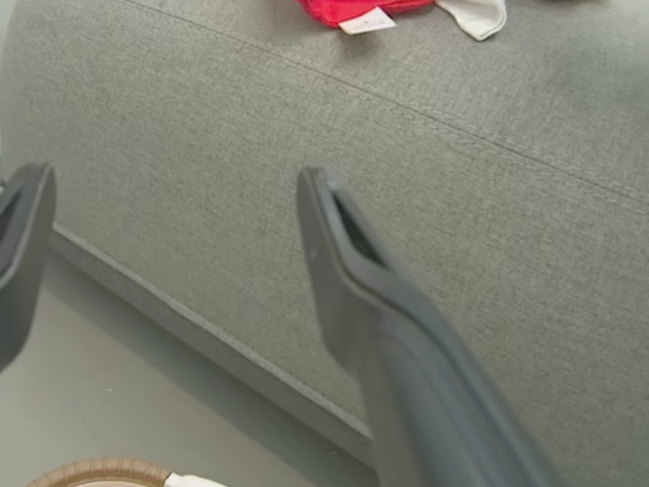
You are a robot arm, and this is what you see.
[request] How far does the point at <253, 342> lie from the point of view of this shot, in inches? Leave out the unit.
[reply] 17.8
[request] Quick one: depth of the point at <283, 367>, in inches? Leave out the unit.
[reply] 17.9
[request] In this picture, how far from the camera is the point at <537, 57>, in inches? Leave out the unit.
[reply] 14.7
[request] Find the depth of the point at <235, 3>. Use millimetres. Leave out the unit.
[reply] 383
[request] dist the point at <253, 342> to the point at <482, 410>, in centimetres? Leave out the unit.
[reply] 38.5
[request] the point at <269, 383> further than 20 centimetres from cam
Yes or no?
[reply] Yes
